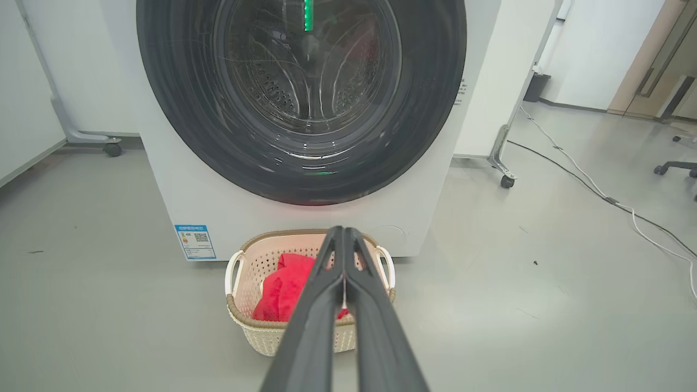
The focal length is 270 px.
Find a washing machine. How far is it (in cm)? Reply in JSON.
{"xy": [298, 96], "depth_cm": 46.4}
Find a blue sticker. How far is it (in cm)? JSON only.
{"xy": [194, 237], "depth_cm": 55.8}
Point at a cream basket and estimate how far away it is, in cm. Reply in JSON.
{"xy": [260, 253], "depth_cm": 52.5}
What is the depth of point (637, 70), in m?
2.594
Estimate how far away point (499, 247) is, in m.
0.772
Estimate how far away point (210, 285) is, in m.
0.572
